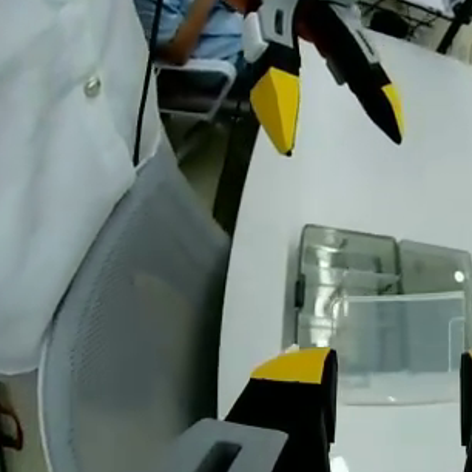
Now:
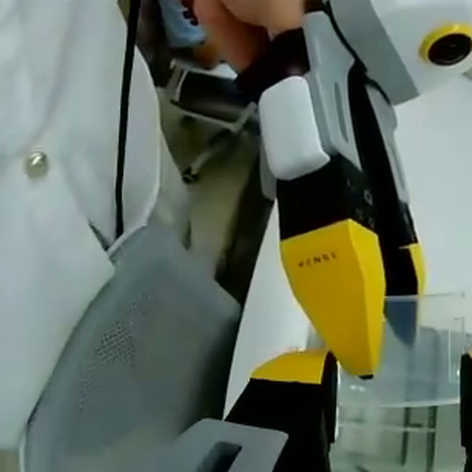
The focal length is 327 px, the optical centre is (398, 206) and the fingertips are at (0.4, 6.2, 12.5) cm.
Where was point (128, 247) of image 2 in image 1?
[143, 170]
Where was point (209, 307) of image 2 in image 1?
[203, 233]
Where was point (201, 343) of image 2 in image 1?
[196, 271]
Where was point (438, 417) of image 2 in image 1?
[408, 309]
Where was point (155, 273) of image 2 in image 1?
[161, 191]
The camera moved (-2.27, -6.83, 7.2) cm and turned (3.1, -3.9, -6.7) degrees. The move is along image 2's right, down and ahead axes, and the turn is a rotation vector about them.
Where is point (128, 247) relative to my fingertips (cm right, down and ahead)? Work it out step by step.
In image 1: (143, 170)
Lens distortion: too large to triangulate
Depth: about 15.3 cm
Right of the camera: about -17.0 cm
Down from the camera: about 2.6 cm
Offset = (right, down, depth) - fingertips = (-17.0, 2.6, 15.3) - (0.4, 6.2, 12.5) = (-17.4, -3.6, 2.8) cm
Between the fingers? no
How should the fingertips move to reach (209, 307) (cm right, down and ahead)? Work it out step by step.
In image 1: (203, 233)
Lens distortion: too large to triangulate
Depth: about 24.5 cm
Right of the camera: about -16.8 cm
Down from the camera: about 8.9 cm
Offset = (right, down, depth) - fingertips = (-16.8, 8.9, 24.5) - (0.4, 6.2, 12.5) = (-17.2, 2.7, 12.0) cm
Between the fingers? no
